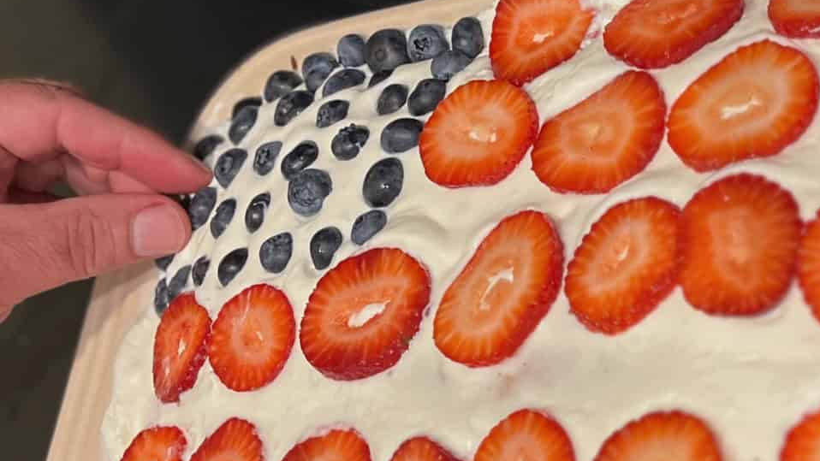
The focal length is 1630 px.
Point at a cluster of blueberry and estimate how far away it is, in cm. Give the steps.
Position in the image: (340, 144)
Opposite edges: (155, 297), (473, 17)
Span in the image = √((473 - 155)² + (297 - 17)²) = 424 px
Physical span ≈ 14.2 cm
Distance = focal length × physical span / span in the image = 1630 × 14.2 / 424 = 54.6 cm
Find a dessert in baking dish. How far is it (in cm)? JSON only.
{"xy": [552, 393], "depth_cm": 46.2}
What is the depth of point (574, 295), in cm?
46.2
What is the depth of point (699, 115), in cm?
46.4
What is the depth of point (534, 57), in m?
0.515
